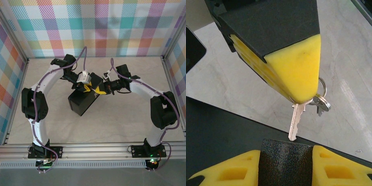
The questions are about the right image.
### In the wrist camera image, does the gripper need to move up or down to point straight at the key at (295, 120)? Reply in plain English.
Up in the wrist-cam view.

